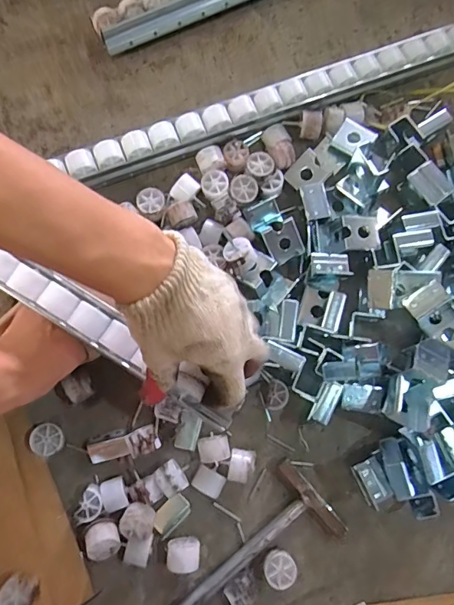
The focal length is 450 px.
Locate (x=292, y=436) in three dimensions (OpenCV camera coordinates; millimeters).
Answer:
(78, 160, 536)

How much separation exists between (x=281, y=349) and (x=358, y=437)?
0.15 meters

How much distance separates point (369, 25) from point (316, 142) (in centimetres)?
20.5

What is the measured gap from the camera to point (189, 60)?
61.7cm

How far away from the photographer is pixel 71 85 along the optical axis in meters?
0.61

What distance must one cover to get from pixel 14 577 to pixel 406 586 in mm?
425

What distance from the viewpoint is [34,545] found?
488 mm

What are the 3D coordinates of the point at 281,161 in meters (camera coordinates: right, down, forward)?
(0.070, -0.179, 0.572)

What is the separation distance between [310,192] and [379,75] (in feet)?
0.63

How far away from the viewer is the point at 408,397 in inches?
20.14

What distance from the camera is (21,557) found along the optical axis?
482 millimetres

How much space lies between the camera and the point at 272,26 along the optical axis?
2.088ft

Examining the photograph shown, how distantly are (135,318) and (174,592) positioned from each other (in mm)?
361

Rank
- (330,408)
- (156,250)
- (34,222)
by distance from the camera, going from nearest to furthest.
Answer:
(34,222), (156,250), (330,408)

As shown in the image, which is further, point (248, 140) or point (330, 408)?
point (248, 140)

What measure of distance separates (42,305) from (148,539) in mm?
273

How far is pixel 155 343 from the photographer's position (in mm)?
328

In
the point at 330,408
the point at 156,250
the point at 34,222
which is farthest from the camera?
the point at 330,408

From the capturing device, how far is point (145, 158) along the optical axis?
22.09 inches

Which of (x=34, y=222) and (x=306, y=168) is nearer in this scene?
(x=34, y=222)

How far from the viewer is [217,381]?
13.81 inches

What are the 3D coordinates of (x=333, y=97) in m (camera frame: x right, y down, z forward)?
(0.139, -0.269, 0.590)

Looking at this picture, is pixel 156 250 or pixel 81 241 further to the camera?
pixel 156 250
